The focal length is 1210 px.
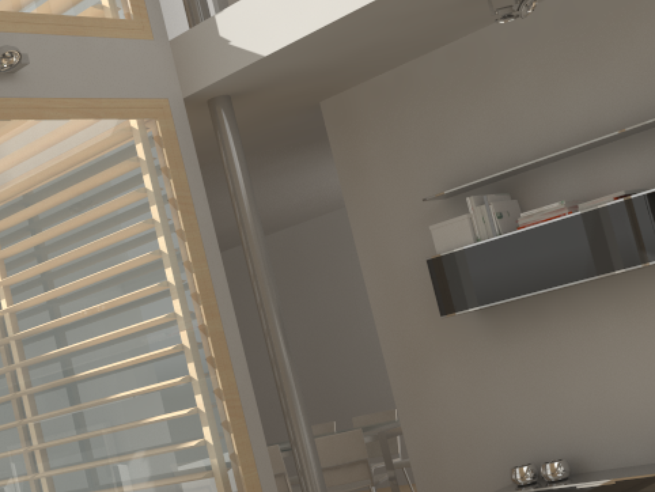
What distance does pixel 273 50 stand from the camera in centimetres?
553

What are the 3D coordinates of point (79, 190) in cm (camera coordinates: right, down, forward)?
(-110, -25, 531)

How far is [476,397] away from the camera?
6.30 meters

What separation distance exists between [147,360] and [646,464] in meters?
2.38

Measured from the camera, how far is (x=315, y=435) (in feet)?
31.1

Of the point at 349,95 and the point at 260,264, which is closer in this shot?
the point at 260,264

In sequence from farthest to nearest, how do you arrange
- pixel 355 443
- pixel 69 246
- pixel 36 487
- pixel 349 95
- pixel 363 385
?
1. pixel 363 385
2. pixel 355 443
3. pixel 349 95
4. pixel 69 246
5. pixel 36 487

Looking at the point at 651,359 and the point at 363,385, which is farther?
the point at 363,385

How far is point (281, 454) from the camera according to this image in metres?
8.71

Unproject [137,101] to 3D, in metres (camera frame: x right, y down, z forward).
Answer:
(-0.90, -0.69, 5.70)

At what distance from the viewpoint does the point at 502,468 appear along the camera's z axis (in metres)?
6.23

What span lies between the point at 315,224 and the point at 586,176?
6238 millimetres

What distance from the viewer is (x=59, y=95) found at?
5.35 metres

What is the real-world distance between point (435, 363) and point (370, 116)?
4.52 ft

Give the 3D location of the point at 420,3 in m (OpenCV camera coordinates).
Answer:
(0.40, -1.06, 5.37)

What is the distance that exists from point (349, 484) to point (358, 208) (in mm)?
2364

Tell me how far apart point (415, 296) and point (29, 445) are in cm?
245

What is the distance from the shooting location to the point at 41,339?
4.96 metres

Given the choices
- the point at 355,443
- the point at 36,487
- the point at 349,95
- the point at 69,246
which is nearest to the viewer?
the point at 36,487

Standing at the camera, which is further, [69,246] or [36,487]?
[69,246]

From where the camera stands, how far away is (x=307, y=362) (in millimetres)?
12114

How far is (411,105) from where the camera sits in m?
6.41

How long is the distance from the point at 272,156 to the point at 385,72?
5.75ft
